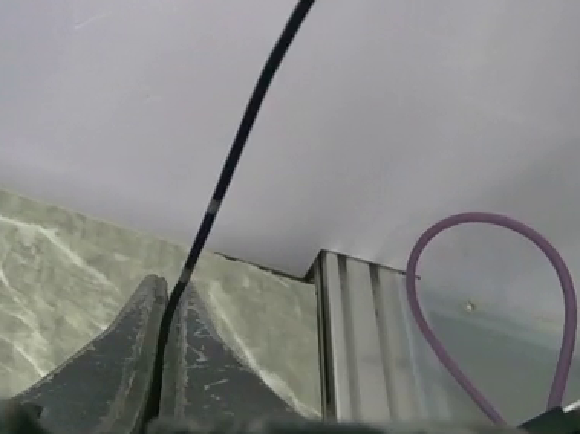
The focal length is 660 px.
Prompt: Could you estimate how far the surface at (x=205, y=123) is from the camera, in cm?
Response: 49.9 centimetres.

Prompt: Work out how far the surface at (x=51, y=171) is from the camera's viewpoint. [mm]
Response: 519 millimetres.

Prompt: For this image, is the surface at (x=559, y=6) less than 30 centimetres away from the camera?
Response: No.

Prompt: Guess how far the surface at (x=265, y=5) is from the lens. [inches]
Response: 17.6 inches.

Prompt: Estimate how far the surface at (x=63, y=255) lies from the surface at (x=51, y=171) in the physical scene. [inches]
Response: 3.7 inches.

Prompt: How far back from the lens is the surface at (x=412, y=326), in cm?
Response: 55.2 centimetres.

